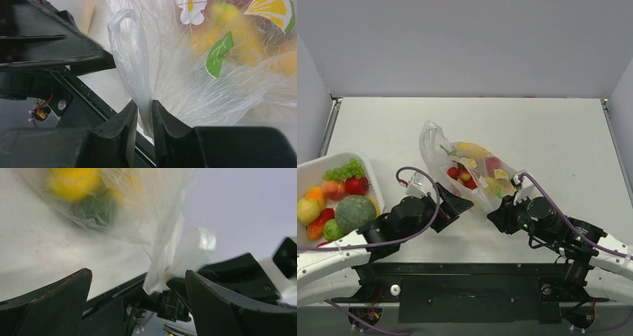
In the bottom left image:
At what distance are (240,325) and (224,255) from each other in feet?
2.234

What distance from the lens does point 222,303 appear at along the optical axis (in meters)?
0.078

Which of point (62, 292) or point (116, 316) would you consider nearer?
point (62, 292)

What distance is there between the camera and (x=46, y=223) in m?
0.228

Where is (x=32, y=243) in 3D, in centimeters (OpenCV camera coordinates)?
(-15.4, -1.2, 21.5)

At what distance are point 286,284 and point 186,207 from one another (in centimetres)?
57.1

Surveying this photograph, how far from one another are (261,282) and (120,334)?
0.367m

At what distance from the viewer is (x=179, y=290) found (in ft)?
0.671

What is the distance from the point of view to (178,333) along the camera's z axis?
78.3 cm

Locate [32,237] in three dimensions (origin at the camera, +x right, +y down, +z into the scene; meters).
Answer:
(-0.153, -0.020, 0.213)

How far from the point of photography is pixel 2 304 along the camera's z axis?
0.226ft

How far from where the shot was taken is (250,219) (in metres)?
0.635

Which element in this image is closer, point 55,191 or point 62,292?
point 62,292

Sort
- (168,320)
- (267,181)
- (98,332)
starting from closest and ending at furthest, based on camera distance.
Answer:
(98,332) → (267,181) → (168,320)

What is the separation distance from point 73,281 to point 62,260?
0.173 meters

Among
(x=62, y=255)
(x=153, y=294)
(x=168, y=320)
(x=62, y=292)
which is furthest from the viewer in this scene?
(x=168, y=320)

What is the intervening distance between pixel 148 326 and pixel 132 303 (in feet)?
0.704

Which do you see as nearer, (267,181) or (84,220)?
(84,220)

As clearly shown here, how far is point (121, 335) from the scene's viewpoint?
44.2cm

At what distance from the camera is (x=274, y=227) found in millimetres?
608

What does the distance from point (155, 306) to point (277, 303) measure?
0.323 m

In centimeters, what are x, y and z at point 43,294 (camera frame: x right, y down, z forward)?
(-5.5, 2.2, 8.4)

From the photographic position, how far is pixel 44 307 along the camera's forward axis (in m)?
0.077
